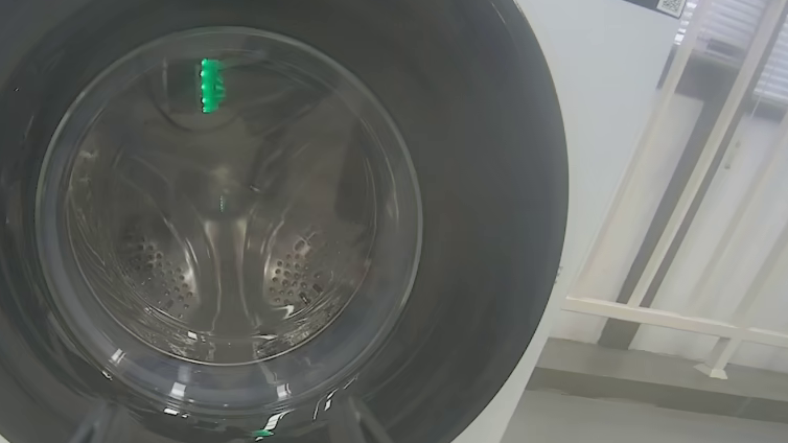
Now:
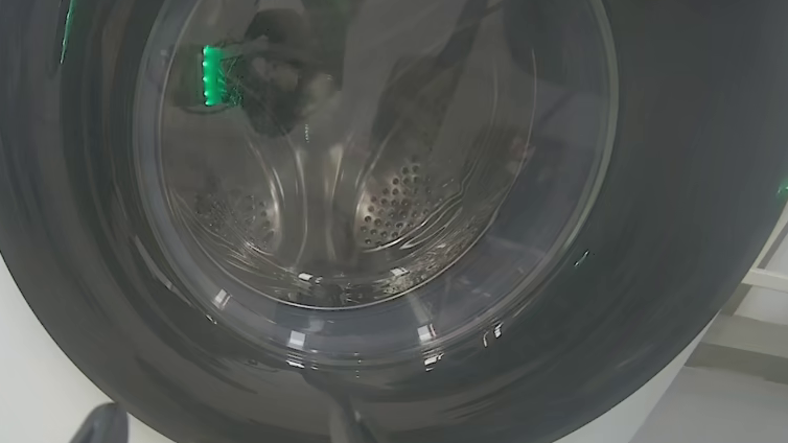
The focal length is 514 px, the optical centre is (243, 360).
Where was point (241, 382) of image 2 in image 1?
[145, 429]
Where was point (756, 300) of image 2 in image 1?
[646, 335]
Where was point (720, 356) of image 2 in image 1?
[617, 387]
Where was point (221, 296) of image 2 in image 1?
[117, 354]
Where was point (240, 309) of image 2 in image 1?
[134, 366]
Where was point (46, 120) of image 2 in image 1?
out of view
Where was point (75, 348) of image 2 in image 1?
out of view
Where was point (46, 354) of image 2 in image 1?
out of view
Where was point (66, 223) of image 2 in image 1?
out of view
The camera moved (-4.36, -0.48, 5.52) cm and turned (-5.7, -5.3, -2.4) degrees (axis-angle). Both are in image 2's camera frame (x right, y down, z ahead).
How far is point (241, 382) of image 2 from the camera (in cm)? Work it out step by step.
In image 1: (145, 429)
Lens distortion: small
Without the rotation = (145, 429) rotated by (5.7, 5.3, 2.4) degrees = (192, 374)
Disparity in x = 192 - 241 = -49 px
Pixels from centre = 192 - 243 = -51 px
Depth = (focal length * move right - pixels from centre * move ahead) / disparity = (514 * (-4.36) - (-51) * 5.52) / (-49) = (-2241.04 - (-281.52)) / (-49) = -1959.52 / (-49) = 40.0 cm
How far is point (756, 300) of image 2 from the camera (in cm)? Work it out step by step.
In image 1: (646, 335)
Lens distortion: too large to triangulate
Estimated depth ≈ 142.9 cm
